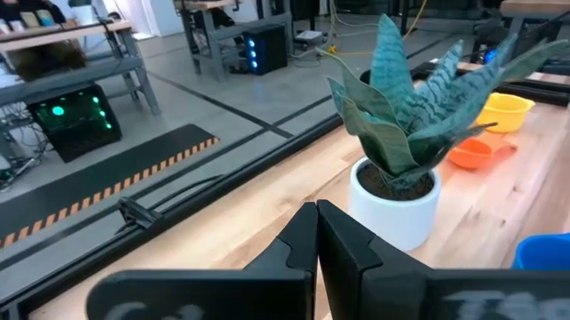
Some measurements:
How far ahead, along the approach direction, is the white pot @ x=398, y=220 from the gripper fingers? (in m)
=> ~0.163 m
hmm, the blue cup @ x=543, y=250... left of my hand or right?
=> right
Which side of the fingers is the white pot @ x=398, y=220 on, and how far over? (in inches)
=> right by 4.1 in
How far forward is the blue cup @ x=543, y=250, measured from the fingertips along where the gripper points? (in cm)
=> ~12.9 cm
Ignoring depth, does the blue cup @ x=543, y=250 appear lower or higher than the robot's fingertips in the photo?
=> lower
